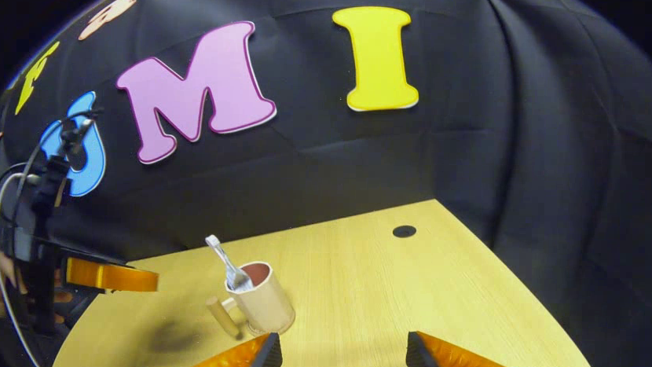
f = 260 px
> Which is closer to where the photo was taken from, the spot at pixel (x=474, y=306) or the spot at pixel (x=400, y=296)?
the spot at pixel (x=474, y=306)
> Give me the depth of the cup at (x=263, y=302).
30.3 cm
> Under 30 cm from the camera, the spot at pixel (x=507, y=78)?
no
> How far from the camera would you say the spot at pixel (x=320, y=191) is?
61.9 cm
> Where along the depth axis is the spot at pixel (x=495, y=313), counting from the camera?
24.7 cm
